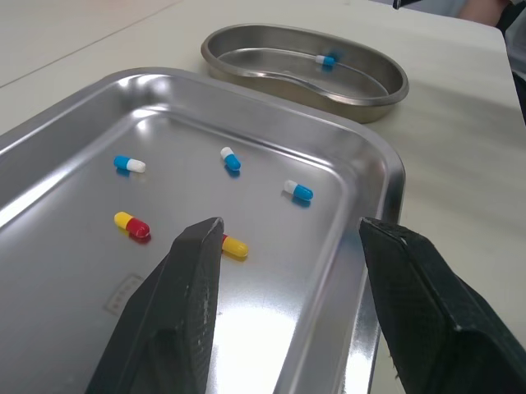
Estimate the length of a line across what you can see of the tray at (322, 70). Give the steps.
Real span ≈ 18.0 cm
Edges: (209, 36), (404, 96)
Apparent span = √((404 - 209)² + (96 - 36)²) = 204 px
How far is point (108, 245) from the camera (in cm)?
16.0
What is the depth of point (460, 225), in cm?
19.3
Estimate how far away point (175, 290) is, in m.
0.065
